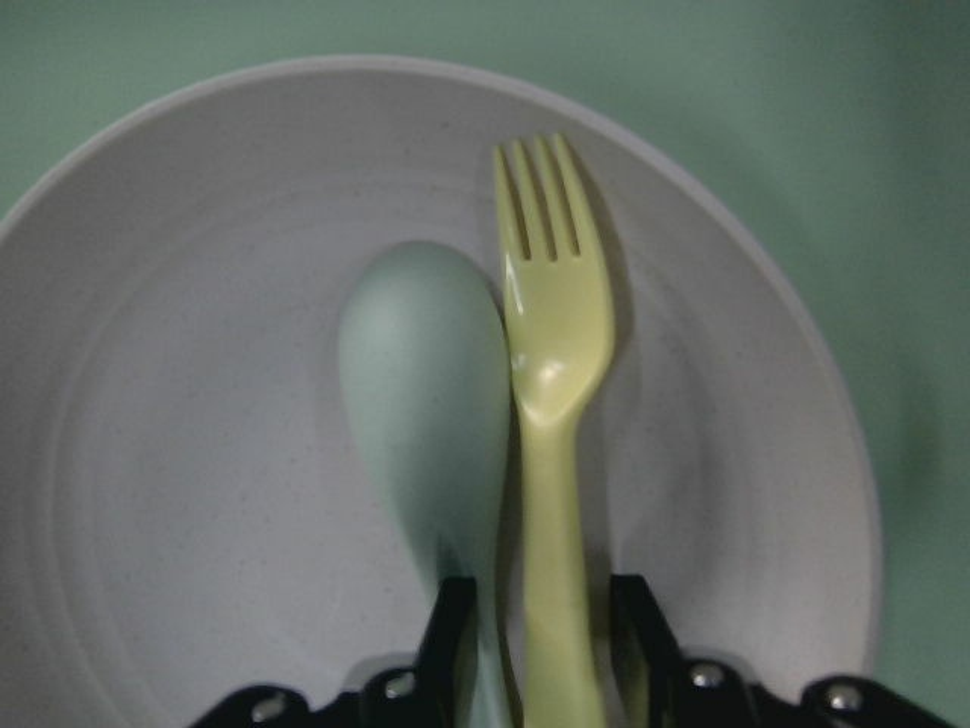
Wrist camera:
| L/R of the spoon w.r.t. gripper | Left |
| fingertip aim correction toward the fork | Right 3 millimeters, then up 77 millimeters |
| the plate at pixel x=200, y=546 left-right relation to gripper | Left |
